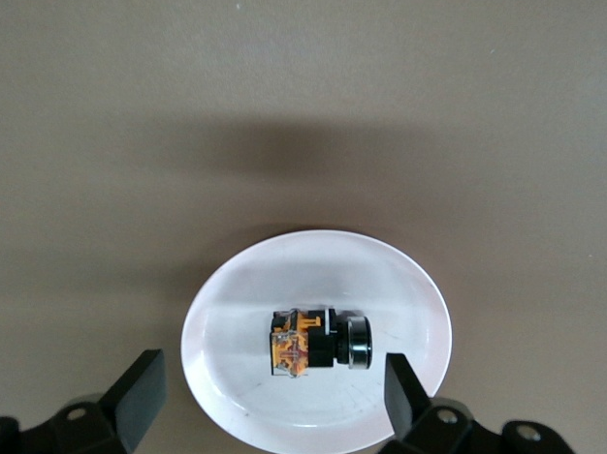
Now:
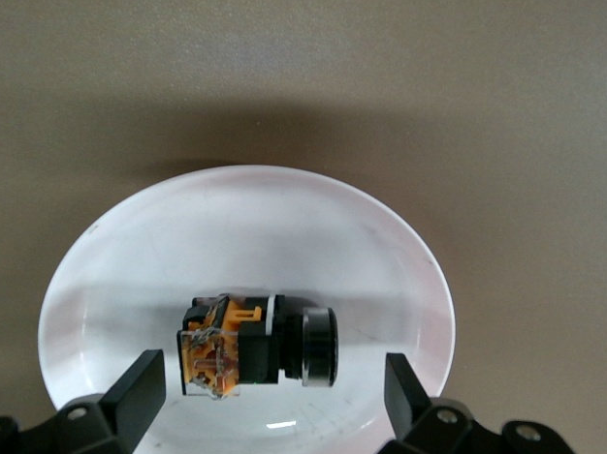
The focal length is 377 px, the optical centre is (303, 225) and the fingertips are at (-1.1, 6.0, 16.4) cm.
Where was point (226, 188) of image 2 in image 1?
[295, 242]
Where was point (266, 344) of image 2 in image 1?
[325, 341]
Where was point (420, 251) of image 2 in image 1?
[424, 278]
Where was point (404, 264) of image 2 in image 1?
[415, 286]
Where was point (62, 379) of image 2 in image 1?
[192, 365]
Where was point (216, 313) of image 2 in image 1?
[291, 321]
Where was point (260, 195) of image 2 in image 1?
[317, 244]
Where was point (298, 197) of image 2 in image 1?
[342, 245]
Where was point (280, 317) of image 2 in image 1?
[333, 323]
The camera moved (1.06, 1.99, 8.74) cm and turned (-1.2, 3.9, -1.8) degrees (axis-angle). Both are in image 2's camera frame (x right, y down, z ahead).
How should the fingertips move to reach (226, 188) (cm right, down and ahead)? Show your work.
Match in image 1: (295, 242)
Lens distortion: small
Without the rotation = (295, 242) rotated by (1.2, -3.9, 1.8) degrees = (269, 233)
Parallax in y = 233 - 188 = 45 px
Pixels from centre = 233 - 225 = 8 px
Depth = (focal length * move down - pixels from centre * move ahead) / parallax = (377 * 1.99 - 8 * 8.74) / 45 = (750.23 - 69.92) / 45 = 680.31 / 45 = 15.1 cm
Right of the camera = (x - centre x) * depth / focal length = (226 - 303) * 15.1 / 377 = -3.1 cm
Down from the camera = (y - centre y) * depth / focal length = (188 - 225) * 15.1 / 377 = -1.5 cm
Offset = (right, down, depth) - fingertips = (-3.1, -1.5, 15.1) - (-1.1, 6.0, 16.4) = (-2.0, -7.5, -1.3) cm
Between the fingers? no
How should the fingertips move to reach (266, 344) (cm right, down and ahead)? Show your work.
Match in image 1: (325, 341)
Lens distortion: small
Without the rotation = (325, 341) rotated by (1.2, -3.9, 1.8) degrees = (296, 332)
Parallax in x = 296 - 266 = 30 px
Pixels from centre = 296 - 303 = -7 px
Depth = (focal length * move right - pixels from centre * move ahead) / parallax = (377 * 1.06 - (-7) * 8.74) / 30 = (399.62 - (-61.18)) / 30 = 460.8 / 30 = 15.4 cm
Right of the camera = (x - centre x) * depth / focal length = (266 - 303) * 15.4 / 377 = -1.5 cm
Down from the camera = (y - centre y) * depth / focal length = (344 - 225) * 15.4 / 377 = 4.9 cm
Offset = (right, down, depth) - fingertips = (-1.5, 4.9, 15.4) - (-1.1, 6.0, 16.4) = (-0.4, -1.1, -1.0) cm
Between the fingers? maybe
